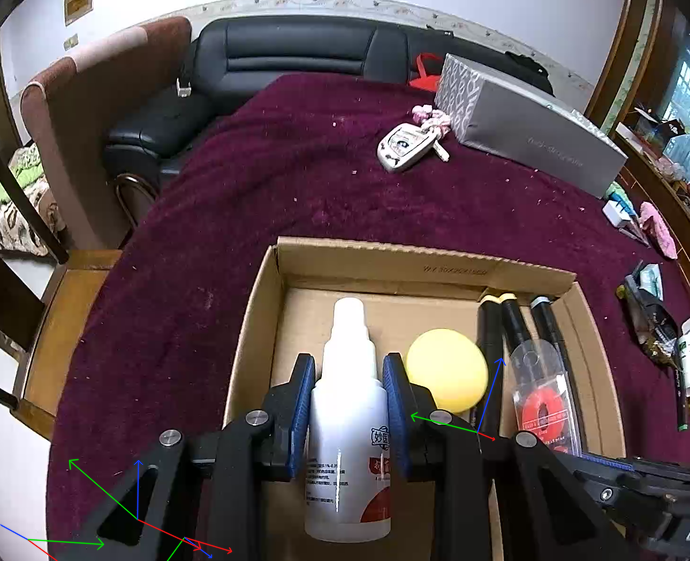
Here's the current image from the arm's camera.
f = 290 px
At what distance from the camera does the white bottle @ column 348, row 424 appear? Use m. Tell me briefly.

Approximately 0.081 m.

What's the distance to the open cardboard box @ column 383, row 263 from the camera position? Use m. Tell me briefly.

Close to 0.146 m.

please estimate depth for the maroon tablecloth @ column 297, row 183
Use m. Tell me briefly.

0.211 m from the camera.

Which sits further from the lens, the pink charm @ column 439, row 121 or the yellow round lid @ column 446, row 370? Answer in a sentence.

My answer is the pink charm.

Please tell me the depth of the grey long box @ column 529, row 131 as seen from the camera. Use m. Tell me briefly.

Looks like 0.271 m.

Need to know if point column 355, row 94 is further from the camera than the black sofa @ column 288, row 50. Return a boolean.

False

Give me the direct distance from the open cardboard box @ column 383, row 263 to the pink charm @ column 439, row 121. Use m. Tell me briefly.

approx 0.274 m

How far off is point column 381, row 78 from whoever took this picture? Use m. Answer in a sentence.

I'd estimate 0.974 m.

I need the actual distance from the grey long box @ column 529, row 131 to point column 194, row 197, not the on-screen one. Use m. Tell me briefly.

~0.370 m

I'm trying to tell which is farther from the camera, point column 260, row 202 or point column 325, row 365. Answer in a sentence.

Point column 260, row 202 sits farther back.

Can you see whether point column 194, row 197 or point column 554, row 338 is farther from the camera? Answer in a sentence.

That's point column 194, row 197.

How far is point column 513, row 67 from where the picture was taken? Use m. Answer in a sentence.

Point column 513, row 67 sits about 0.925 m away.

